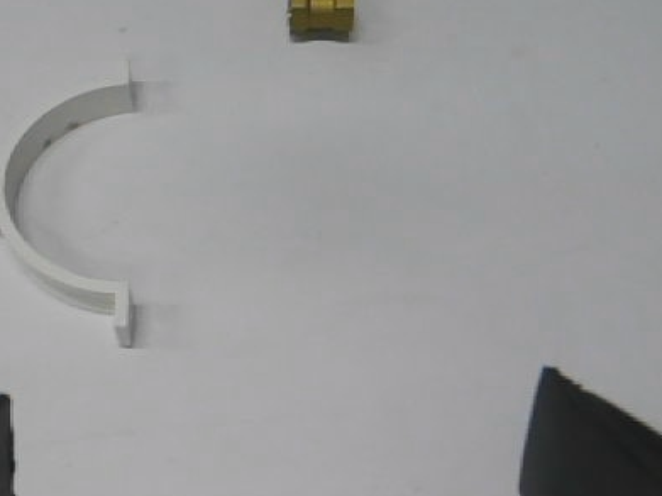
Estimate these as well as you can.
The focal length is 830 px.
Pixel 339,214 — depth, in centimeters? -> About 38.9 centimeters from the camera.
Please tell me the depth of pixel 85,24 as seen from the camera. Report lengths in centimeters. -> The camera is 44.2 centimeters from pixel 85,24.
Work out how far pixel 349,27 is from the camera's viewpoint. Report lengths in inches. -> Pixel 349,27 sits about 17.4 inches away.
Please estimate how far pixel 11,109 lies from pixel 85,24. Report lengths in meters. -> Roughly 0.067 meters in a straight line.
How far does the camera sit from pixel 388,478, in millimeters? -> It's roughly 325 millimeters from the lens.
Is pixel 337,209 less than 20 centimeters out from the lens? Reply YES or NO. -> NO.
